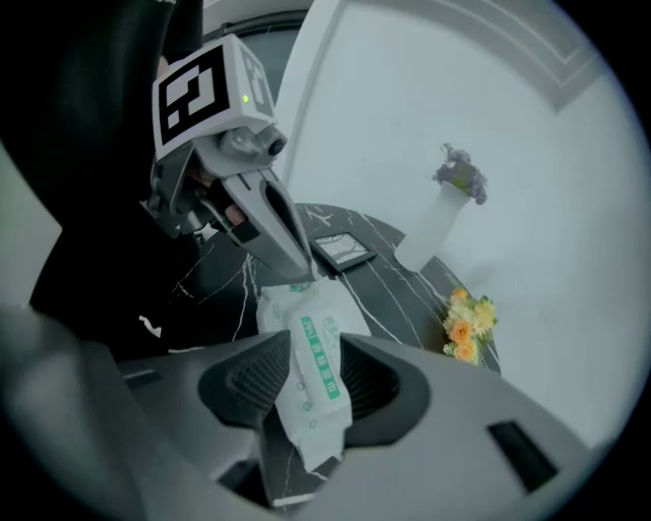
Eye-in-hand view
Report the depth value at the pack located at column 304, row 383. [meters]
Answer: approx. 0.108 m
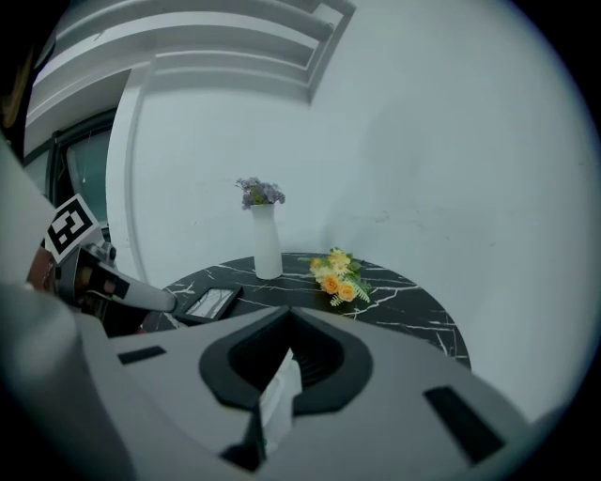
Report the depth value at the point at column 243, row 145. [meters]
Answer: approx. 0.583 m
